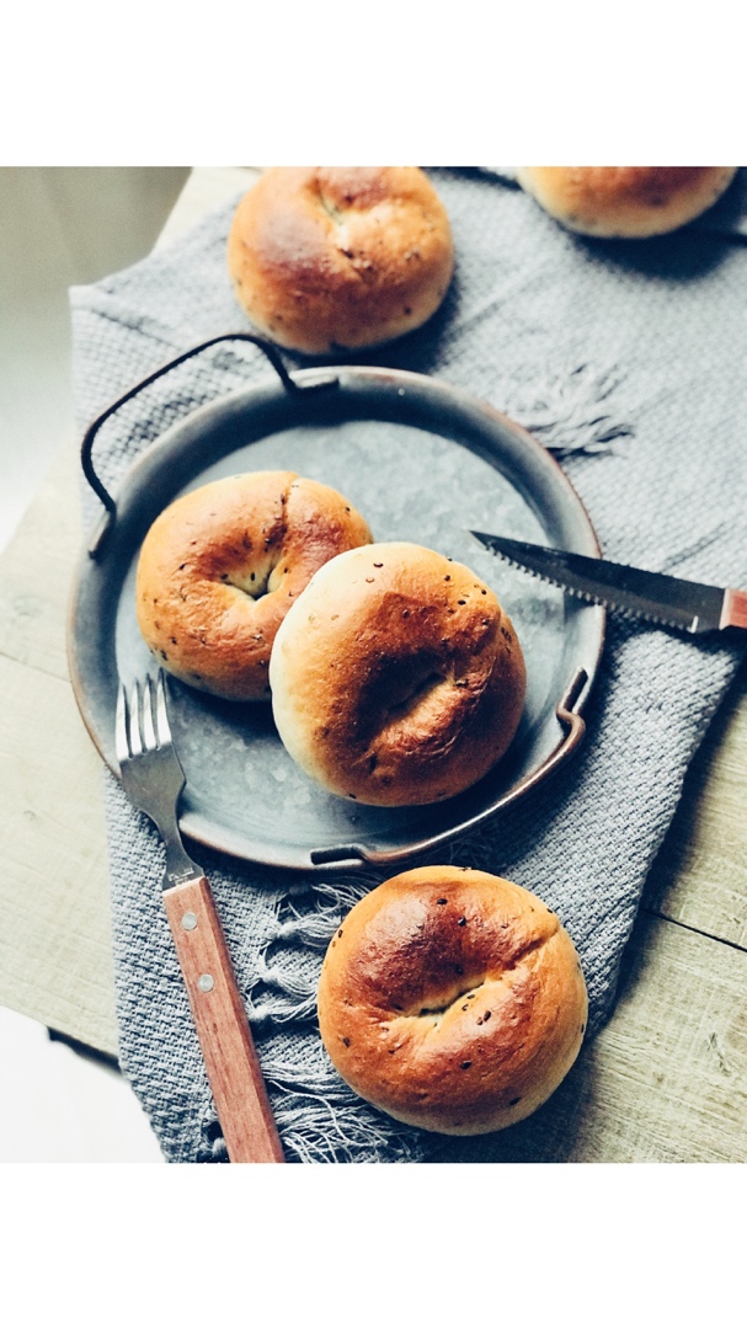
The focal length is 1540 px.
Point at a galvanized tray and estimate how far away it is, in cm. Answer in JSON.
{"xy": [400, 497], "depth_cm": 65.4}
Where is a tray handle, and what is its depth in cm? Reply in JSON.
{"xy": [147, 383], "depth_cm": 62.1}
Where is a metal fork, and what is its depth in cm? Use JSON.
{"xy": [195, 929], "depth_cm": 58.7}
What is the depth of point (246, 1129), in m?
0.58
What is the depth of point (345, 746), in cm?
57.0
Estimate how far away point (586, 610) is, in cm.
62.1
